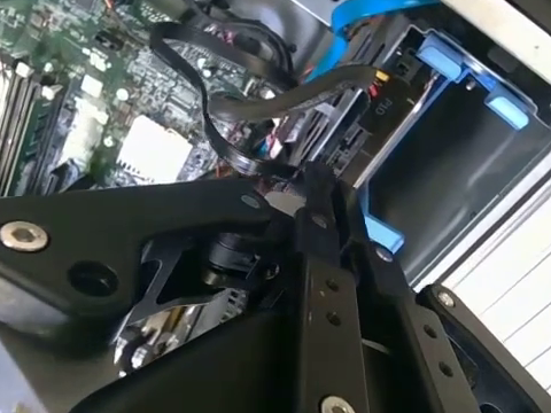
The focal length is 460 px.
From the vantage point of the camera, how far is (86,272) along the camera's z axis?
0.078m

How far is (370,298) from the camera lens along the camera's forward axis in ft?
0.360

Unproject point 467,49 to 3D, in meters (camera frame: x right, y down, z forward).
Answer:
(0.069, -0.057, 0.160)

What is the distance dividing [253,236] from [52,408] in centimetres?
5.7

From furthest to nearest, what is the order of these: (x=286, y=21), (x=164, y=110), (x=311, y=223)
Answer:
1. (x=164, y=110)
2. (x=286, y=21)
3. (x=311, y=223)

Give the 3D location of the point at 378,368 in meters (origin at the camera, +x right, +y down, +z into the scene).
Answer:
(0.021, 0.032, 0.089)

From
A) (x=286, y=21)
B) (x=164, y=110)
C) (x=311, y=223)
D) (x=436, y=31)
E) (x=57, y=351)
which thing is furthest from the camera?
(x=164, y=110)

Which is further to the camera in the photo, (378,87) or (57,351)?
(378,87)

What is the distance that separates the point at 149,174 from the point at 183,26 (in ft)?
0.377

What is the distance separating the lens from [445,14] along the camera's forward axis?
0.516ft

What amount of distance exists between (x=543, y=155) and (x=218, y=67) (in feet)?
0.715

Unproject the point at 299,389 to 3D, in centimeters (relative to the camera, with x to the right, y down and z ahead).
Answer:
(0.4, 2.8, 6.8)

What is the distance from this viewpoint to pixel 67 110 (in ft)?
1.146

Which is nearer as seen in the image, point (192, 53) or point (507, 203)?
point (507, 203)

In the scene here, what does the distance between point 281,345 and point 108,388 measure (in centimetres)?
3.1

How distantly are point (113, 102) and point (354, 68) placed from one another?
23.2 centimetres

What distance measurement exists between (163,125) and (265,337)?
0.919 ft

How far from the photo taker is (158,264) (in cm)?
10.0

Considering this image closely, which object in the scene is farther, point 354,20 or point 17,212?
point 354,20

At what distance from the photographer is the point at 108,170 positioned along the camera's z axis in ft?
1.206

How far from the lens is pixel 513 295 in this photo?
0.378 m

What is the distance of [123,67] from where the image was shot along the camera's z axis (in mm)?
325

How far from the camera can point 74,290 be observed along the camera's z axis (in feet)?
0.235
